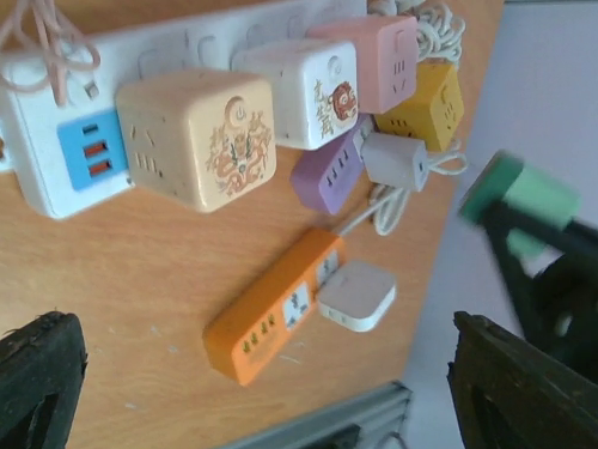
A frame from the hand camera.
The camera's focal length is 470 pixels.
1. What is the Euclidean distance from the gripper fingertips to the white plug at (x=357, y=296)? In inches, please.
13.0
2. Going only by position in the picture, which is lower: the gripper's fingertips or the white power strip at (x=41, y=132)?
the gripper's fingertips
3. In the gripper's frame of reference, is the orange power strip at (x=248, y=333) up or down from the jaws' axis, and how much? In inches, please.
down 7.6
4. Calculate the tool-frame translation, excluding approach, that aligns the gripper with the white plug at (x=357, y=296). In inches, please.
right 3.1 / down 7.9
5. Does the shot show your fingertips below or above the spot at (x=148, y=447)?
above
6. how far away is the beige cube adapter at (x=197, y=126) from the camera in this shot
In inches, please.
7.9
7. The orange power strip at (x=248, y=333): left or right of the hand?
left
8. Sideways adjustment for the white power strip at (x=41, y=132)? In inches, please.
left 4.0
